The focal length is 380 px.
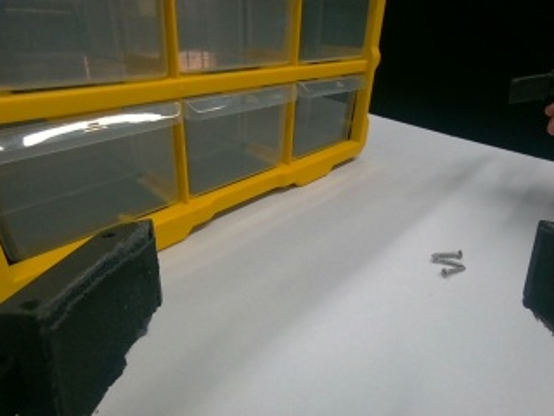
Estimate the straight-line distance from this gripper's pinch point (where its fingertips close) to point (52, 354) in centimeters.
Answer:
7.7

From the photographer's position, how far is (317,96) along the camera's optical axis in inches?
14.13

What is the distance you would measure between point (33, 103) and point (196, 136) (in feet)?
0.363

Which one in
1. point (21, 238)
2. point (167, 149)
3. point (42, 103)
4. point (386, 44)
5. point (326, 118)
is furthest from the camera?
point (386, 44)

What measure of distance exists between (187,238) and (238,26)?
0.167m

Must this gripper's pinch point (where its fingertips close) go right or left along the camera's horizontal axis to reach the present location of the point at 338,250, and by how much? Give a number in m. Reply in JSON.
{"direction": "right", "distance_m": 0.032}

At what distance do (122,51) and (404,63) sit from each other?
52.4cm

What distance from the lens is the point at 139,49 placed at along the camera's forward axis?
23.8 cm

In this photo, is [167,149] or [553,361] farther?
[167,149]

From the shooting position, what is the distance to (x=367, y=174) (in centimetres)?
43.4

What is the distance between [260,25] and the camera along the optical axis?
29.6 centimetres

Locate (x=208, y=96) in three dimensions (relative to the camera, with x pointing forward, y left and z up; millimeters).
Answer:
(280, 49, 82)

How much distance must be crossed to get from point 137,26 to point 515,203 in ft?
1.288

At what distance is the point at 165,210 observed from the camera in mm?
297

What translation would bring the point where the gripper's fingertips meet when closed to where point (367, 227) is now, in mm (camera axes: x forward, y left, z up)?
(223, -64, -11)

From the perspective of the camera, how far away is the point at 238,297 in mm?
254

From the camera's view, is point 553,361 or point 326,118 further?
point 326,118

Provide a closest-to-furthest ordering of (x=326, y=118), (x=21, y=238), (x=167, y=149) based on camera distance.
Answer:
(x=21, y=238) < (x=167, y=149) < (x=326, y=118)

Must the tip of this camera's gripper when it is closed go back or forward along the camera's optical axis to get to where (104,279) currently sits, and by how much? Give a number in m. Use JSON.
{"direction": "back", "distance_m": 0.044}

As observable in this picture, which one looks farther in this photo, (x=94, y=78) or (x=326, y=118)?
(x=326, y=118)

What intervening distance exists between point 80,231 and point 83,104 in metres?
0.086

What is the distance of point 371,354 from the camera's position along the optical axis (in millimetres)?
216

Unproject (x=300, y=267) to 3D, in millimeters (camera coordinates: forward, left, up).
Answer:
(282, -18, -45)

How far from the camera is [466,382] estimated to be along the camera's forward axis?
0.661ft

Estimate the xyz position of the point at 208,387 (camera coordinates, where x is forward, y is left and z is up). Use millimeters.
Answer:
(197, 35, -92)

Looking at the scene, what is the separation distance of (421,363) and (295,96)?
239 millimetres

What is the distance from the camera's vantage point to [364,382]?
0.201 metres
